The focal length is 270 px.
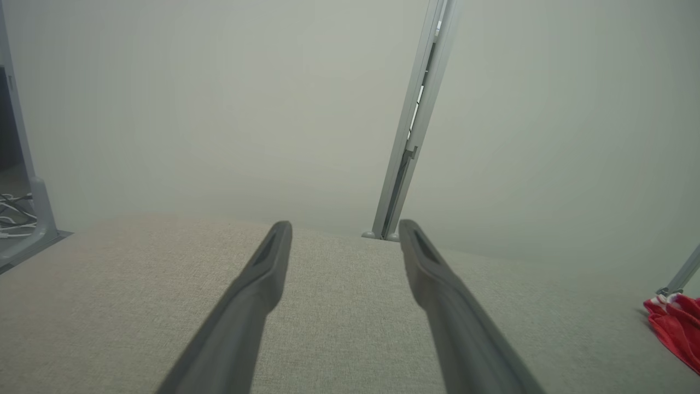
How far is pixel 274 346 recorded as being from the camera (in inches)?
9.36

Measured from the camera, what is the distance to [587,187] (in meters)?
0.72

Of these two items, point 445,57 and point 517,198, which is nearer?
point 445,57

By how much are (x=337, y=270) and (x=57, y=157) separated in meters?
0.85

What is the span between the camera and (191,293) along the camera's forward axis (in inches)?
10.92

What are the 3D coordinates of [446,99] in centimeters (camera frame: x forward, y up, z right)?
(64.5, 27.0, 23.5)

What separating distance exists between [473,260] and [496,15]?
0.53 meters

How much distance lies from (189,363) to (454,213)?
2.576 ft

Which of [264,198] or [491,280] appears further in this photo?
[264,198]

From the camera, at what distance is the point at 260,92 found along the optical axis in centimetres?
62.3

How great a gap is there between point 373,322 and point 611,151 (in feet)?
2.69

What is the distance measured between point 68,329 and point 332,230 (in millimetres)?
592

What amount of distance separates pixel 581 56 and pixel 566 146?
0.21 meters

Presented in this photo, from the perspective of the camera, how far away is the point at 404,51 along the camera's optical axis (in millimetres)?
595

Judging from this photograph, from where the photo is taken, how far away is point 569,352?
11.44 inches

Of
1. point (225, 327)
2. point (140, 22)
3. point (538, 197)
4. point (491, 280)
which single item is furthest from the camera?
point (538, 197)

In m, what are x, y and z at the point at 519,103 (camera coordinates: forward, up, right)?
(0.642, 0.264, 0.416)

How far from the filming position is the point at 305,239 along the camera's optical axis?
0.42m

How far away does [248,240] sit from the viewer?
0.40 m

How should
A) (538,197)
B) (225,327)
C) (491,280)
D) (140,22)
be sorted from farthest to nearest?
(538,197) > (140,22) > (491,280) > (225,327)

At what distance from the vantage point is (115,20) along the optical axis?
54.9 cm

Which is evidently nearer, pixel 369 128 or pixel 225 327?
pixel 225 327

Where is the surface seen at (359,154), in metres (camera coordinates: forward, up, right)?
(0.688, 0.146, 0.025)
